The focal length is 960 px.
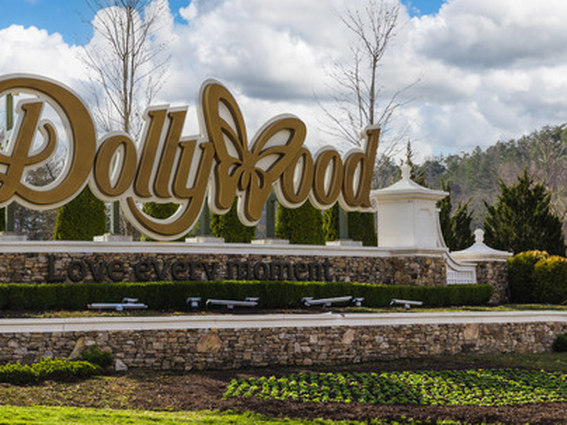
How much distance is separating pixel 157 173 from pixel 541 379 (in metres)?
11.3

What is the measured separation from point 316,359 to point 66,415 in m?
8.92

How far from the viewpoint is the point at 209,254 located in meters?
27.3

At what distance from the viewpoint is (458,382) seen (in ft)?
76.4

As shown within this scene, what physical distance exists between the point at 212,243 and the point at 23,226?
32373mm

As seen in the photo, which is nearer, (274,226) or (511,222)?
(274,226)

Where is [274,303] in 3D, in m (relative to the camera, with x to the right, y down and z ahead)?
(-0.26, 2.54, 26.82)

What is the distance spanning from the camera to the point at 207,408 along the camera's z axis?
19016 millimetres

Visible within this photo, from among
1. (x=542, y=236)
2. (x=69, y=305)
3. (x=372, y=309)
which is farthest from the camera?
(x=542, y=236)

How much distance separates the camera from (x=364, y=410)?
19.8 m

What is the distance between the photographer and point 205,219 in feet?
93.8

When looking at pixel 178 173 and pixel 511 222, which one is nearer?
pixel 178 173

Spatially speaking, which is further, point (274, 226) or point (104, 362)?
point (274, 226)

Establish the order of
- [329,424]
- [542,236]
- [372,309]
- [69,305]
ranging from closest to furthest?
1. [329,424]
2. [69,305]
3. [372,309]
4. [542,236]

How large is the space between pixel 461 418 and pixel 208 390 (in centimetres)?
525

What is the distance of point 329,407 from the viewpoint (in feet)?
64.5

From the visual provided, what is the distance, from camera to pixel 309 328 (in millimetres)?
24521

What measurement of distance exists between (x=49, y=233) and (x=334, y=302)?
34268mm

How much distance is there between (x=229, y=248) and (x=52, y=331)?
24.3ft

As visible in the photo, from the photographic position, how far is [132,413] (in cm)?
1797

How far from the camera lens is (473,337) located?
2788 centimetres

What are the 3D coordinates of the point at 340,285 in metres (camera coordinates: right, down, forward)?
(1.63, 2.11, 28.03)

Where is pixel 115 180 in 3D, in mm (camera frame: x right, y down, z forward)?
(-4516, -866, 25551)
